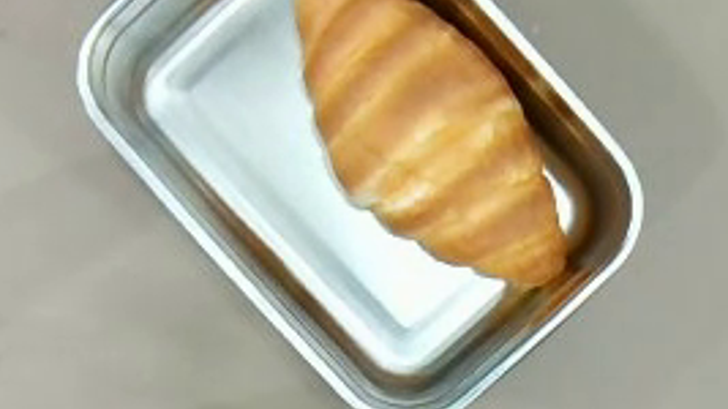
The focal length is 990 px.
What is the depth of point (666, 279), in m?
0.383
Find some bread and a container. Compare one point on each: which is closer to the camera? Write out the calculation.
Bread: pixel (421, 124), depth ≈ 33.5 cm
Container: pixel (192, 64), depth ≈ 37.7 cm
Depths: 33.5 < 37.7
Answer: bread
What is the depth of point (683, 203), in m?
0.380
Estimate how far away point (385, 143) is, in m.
0.338
